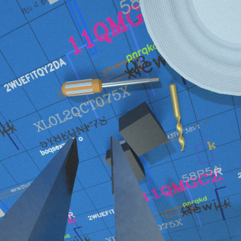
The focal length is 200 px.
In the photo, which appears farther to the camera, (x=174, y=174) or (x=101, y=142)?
(x=174, y=174)

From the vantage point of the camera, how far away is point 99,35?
199 mm

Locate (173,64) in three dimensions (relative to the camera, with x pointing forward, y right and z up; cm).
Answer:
(19.4, 5.1, 5.4)

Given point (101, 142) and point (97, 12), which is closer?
point (97, 12)

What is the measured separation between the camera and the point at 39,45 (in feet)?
0.661

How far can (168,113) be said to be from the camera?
23.4cm

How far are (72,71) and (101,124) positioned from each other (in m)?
0.070

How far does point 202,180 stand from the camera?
0.895 ft

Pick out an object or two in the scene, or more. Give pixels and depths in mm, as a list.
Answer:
- block (141, 129): 201 mm
- screwdriver (99, 85): 205 mm

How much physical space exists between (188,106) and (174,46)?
0.072m

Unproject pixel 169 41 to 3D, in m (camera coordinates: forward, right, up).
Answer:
(0.189, 0.046, 0.074)

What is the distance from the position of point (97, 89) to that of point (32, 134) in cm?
10.6

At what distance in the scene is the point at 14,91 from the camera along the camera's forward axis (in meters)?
0.220

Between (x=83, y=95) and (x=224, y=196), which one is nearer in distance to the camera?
(x=83, y=95)

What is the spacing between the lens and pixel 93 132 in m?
0.242

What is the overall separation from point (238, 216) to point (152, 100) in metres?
0.224

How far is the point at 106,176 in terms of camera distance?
0.882 feet

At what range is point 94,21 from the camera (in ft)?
0.637
